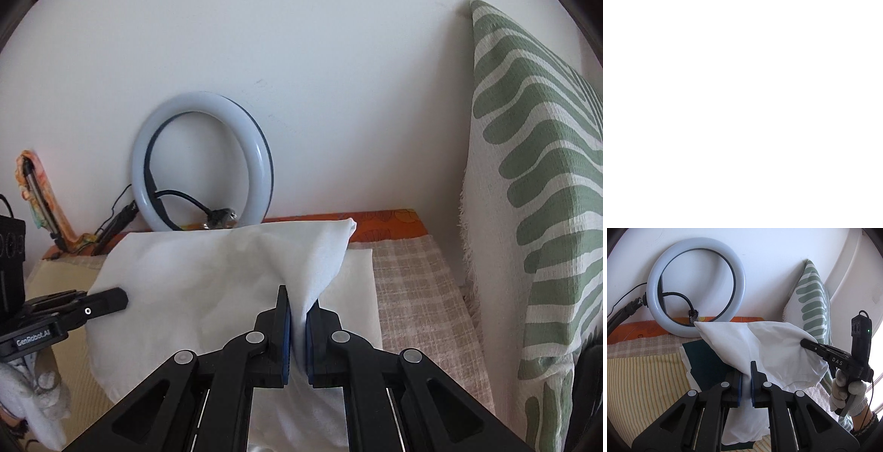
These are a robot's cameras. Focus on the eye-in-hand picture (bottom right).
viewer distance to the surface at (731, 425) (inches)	3.1
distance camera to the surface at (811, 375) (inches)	7.4
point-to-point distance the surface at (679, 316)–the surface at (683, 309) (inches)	1.0
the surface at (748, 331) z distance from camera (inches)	6.5
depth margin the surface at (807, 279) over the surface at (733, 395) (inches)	12.3
